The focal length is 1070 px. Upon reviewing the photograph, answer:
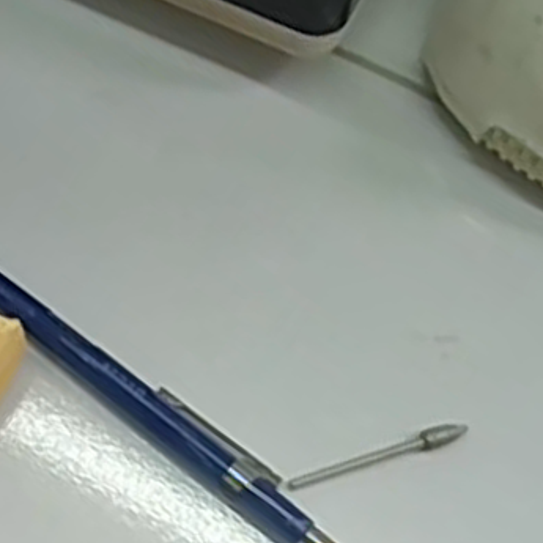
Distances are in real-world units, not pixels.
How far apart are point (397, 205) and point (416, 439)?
0.066 meters

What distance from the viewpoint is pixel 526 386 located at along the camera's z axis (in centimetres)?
27.2

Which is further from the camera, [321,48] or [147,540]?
[321,48]

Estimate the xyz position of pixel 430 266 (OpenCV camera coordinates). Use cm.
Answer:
(4.1, -0.1, 28.3)

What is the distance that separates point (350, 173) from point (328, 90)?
26mm

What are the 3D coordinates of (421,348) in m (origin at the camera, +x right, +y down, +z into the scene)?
(0.038, 0.020, 0.274)

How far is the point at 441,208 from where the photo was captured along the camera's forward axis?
290 mm

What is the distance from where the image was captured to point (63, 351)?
0.841 feet

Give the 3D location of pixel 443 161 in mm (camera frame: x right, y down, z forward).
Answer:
(46, -30, 296)

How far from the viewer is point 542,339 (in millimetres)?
278

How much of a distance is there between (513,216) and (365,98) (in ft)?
0.172

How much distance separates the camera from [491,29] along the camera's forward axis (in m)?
0.272

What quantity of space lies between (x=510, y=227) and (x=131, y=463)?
0.118 meters

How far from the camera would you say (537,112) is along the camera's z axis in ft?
0.894

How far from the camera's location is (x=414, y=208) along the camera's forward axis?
29.0 cm

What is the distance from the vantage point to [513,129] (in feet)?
0.913

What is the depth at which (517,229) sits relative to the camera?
28.9cm

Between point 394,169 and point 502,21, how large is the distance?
49 millimetres

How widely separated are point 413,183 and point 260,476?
93mm
